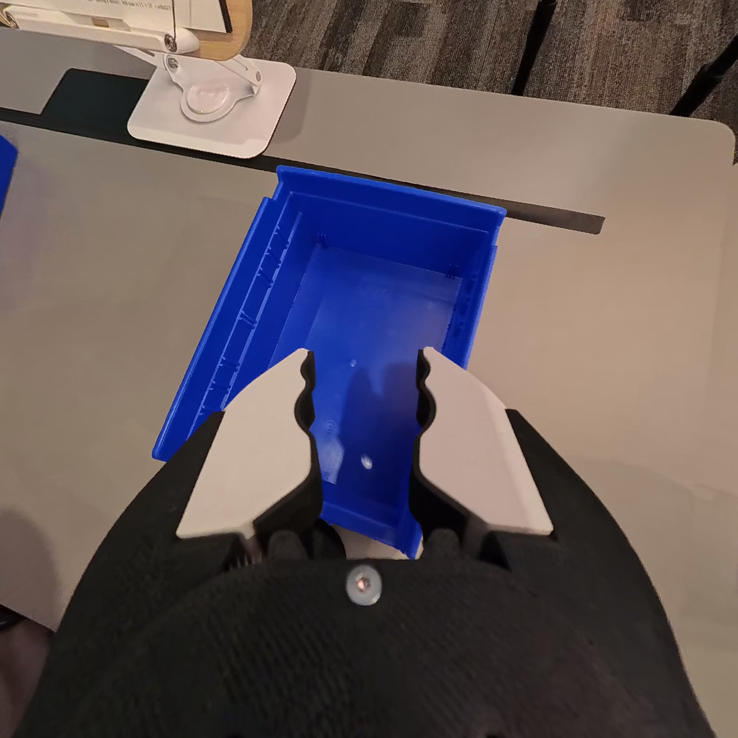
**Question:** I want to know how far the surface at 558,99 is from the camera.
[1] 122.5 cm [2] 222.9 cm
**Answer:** 1

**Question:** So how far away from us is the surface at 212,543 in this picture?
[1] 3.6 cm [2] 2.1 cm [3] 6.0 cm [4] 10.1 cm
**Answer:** 3

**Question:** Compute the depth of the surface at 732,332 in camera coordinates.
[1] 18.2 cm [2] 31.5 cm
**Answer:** 2

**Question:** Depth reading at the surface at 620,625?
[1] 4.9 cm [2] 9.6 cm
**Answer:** 1

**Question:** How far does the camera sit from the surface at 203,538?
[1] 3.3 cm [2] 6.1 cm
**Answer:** 2

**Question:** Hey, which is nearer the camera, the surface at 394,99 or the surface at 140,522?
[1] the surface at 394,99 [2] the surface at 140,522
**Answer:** 2

